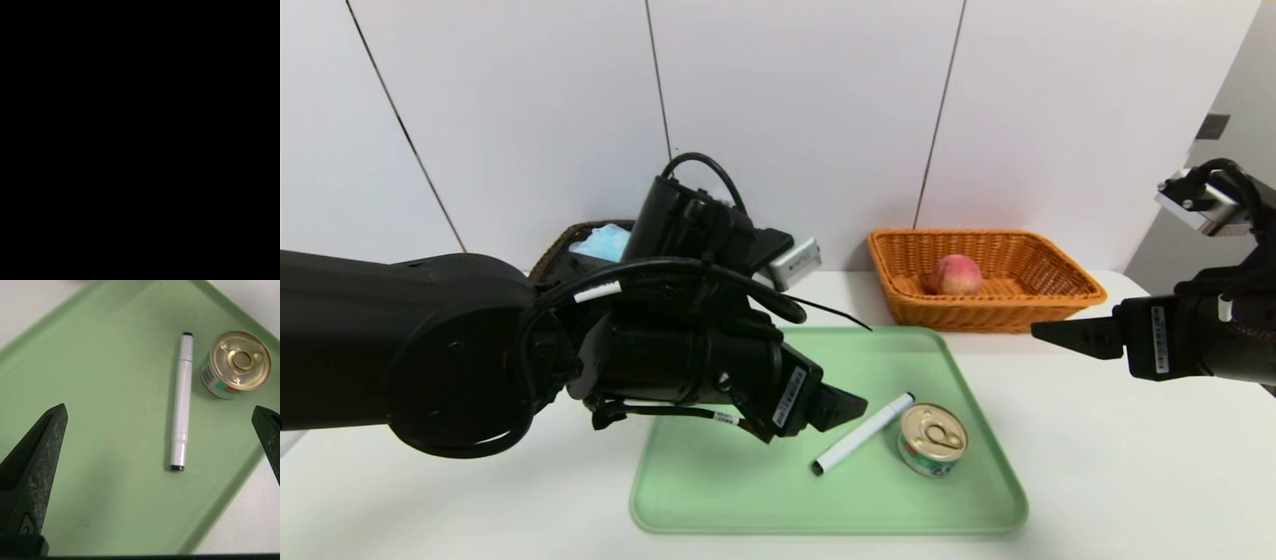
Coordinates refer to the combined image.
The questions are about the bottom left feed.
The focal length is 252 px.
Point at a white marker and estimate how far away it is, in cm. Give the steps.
Position in the image: (181, 400)
Edge pixels: (176, 470), (187, 332)
Size in pixels = √((187 - 176)² + (470 - 332)²) = 138 px
True size ≈ 15.0 cm
Depth = focal length × true size / size in pixels = 252 × 15.0 / 138 = 27.4 cm
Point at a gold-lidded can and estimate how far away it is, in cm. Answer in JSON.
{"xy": [237, 363], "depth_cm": 25.2}
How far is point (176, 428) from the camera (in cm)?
24.9
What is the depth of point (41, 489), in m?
0.088
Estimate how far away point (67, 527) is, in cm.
22.6
